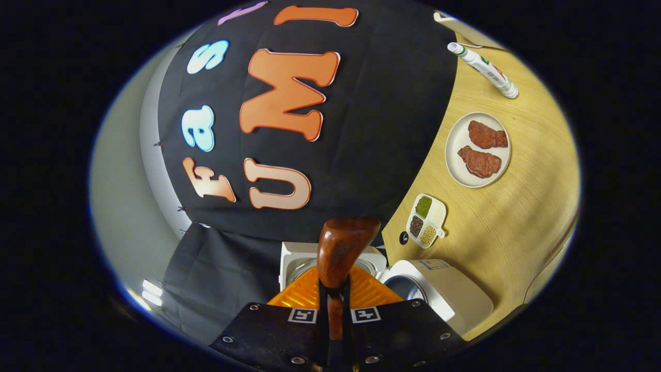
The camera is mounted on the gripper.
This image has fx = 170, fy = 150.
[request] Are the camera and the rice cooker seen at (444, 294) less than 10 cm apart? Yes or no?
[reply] No.
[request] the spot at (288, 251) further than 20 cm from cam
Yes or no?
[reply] Yes.
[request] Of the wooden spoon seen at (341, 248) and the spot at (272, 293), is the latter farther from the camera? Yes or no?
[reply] Yes.
